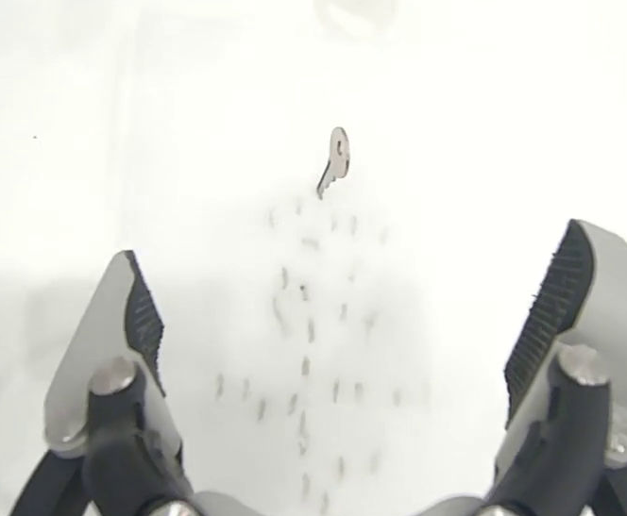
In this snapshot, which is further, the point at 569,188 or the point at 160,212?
the point at 569,188

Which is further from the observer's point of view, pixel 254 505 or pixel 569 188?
pixel 569 188

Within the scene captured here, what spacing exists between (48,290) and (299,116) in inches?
4.93

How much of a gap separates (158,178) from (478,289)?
5.85 inches

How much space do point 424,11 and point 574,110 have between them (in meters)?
0.093

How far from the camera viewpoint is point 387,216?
200mm

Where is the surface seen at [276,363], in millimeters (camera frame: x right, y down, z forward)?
(-13, 42, 186)

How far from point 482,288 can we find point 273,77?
5.29 inches

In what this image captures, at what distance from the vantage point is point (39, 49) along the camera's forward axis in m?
0.179

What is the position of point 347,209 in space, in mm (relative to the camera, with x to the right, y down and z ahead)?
(17, -22, 197)

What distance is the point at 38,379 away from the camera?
0.557 feet

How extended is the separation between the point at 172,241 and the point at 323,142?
78mm

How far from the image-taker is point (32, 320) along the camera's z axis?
6.74 inches

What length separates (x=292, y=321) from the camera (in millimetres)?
188

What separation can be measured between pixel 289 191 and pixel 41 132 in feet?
0.343

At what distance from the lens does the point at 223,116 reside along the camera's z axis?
19.1cm

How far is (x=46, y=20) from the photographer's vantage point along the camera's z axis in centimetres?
18.1

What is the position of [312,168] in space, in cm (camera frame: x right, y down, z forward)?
(0.1, -4.0, 19.5)

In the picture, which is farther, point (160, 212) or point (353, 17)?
point (353, 17)

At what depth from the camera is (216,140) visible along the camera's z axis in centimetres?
18.9

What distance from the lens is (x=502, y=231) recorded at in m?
0.210
